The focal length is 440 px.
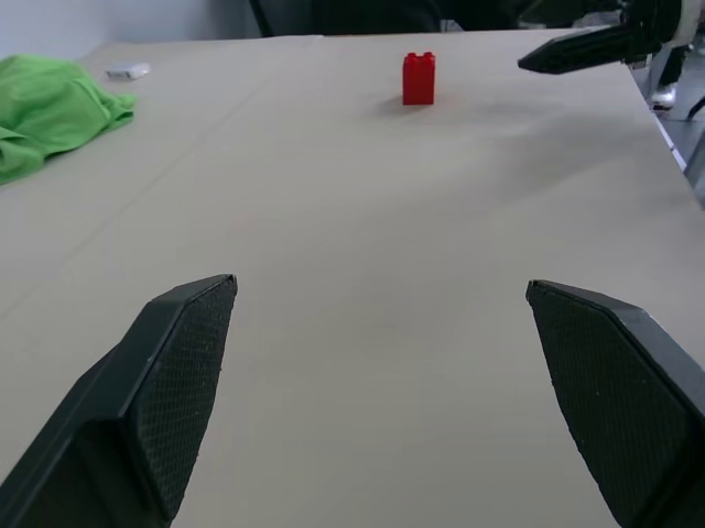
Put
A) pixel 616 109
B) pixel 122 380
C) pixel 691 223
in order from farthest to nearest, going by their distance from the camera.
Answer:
pixel 616 109
pixel 691 223
pixel 122 380

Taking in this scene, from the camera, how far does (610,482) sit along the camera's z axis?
0.070 m

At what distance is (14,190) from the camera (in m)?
0.434

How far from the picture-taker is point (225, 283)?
96 millimetres

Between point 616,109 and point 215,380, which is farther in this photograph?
point 616,109

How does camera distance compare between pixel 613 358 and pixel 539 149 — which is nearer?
pixel 613 358

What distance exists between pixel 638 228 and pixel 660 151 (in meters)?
0.110

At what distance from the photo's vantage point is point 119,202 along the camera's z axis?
0.380 m

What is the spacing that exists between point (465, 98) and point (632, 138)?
0.164m

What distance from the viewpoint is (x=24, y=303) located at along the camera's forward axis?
0.950 feet

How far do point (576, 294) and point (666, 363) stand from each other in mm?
23

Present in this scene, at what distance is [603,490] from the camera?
0.235 ft

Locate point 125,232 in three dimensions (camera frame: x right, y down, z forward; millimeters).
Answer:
(-179, -26, 340)

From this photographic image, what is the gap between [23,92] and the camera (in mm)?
444

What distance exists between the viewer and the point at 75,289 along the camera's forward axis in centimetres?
29.3

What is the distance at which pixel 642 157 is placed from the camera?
332mm

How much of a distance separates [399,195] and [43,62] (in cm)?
43.8

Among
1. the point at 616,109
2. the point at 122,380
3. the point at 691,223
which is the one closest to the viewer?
the point at 122,380

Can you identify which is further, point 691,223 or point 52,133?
point 52,133

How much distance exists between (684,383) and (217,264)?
270 mm

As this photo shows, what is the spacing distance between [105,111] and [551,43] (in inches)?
18.36

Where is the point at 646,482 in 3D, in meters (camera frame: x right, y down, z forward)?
(0.043, 0.032, 0.063)

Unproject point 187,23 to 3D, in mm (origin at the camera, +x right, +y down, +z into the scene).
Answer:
(-343, -506, 896)
